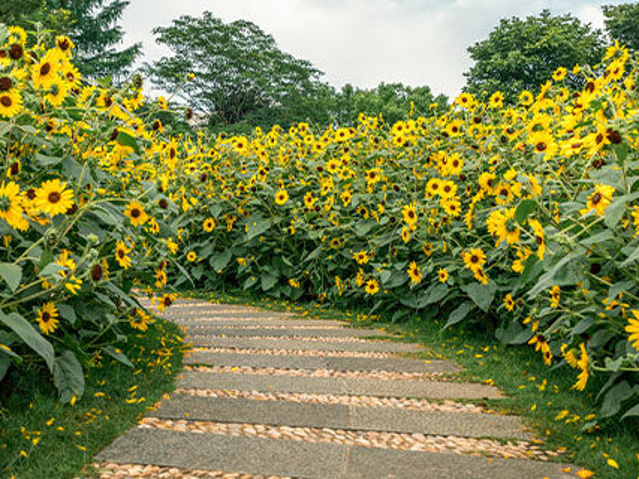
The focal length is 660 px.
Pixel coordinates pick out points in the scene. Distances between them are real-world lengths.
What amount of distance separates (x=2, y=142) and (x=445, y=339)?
3.26 metres

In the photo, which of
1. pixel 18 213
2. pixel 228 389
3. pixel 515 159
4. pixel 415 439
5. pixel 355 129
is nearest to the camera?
pixel 18 213

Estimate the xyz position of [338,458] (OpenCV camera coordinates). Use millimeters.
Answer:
(65, 773, 2339)

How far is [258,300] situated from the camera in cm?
678

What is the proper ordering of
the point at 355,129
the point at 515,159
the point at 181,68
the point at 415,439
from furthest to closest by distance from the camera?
the point at 181,68, the point at 355,129, the point at 515,159, the point at 415,439

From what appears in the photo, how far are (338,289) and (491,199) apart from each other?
1.67 metres

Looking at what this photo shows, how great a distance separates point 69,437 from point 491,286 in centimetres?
291

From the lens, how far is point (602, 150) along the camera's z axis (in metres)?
2.87

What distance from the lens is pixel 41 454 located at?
2.19 meters

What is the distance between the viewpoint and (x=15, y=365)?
108 inches

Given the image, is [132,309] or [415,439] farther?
[132,309]

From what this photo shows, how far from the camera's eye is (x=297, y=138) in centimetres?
707

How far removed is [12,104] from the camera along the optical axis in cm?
240

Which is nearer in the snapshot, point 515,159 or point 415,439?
point 415,439

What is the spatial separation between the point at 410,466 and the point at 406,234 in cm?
305

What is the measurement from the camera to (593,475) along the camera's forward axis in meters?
2.33

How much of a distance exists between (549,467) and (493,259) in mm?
2221

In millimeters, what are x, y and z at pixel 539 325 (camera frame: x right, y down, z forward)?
(1247, 491, 3877)

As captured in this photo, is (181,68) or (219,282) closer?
(219,282)

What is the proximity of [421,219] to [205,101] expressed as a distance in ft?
93.7

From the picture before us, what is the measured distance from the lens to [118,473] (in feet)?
7.00

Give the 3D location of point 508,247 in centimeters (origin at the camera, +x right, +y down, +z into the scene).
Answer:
(118, 5, 428)

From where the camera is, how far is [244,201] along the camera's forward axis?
6.74 metres
